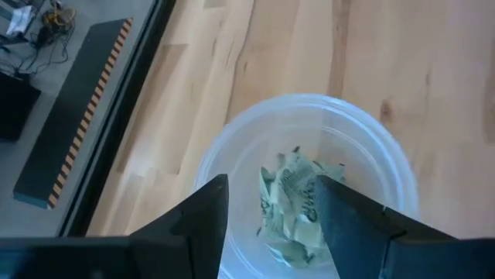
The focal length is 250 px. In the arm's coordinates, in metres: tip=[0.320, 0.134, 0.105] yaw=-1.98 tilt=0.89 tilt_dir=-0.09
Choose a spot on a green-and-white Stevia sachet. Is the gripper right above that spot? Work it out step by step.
Green-and-white Stevia sachet: pixel (291, 232)
Spot straight below the gripper: (294, 206)
Error right in the picture ~ -0.005 m
Error up in the picture ~ -0.014 m
Picture right, in the arm's axes = (cos(yaw), sin(yaw)) = (cos(-1.98), sin(-1.98)) = (-0.398, -0.917)
Picture up, in the arm's axes = (-sin(yaw), cos(yaw)) = (0.917, -0.398)
Move = error right * picture right + error up * picture up = -0.005 * (-0.398, -0.917) + (-0.014) * (0.917, -0.398) = (-0.011, 0.010) m
Goal = tip + move = (0.320, 0.134) + (-0.011, 0.010) = (0.309, 0.144) m
Length of the move = sqrt((-0.011)**2 + 0.010**2) = 0.015 m
Lined up (within 0.02 m)? 0.015 < 0.02, so yes
